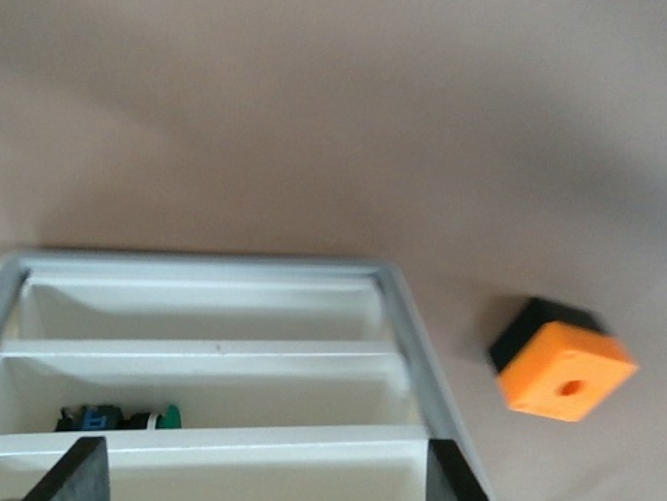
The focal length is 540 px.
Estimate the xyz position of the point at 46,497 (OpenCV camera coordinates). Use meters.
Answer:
(-0.062, 0.054, 0.112)

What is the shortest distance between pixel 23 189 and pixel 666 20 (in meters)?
0.423

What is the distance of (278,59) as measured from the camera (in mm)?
324

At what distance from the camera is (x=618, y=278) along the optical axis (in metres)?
0.476

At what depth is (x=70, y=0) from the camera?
28.9cm

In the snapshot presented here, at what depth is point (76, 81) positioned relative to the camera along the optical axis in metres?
0.314

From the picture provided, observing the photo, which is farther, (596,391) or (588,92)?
(596,391)

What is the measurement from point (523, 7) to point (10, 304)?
1.205 ft

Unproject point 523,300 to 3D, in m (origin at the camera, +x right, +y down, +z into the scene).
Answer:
(0.165, 0.044, 0.478)

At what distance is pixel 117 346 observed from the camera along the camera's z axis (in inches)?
12.73

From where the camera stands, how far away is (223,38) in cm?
31.3

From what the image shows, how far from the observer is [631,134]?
390 mm

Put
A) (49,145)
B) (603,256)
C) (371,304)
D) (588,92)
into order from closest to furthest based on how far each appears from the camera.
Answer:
(49,145) → (588,92) → (371,304) → (603,256)

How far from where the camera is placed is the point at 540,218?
0.425m

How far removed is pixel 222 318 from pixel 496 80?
25.4cm

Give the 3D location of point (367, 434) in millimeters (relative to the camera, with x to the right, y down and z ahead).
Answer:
(19, 106, 311)

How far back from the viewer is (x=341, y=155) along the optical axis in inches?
14.54

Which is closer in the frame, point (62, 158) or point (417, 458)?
point (417, 458)

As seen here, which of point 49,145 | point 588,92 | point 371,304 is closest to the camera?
point 49,145

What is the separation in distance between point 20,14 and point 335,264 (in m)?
0.256

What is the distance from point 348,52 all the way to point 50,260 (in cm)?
24.4

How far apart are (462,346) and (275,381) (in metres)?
0.214
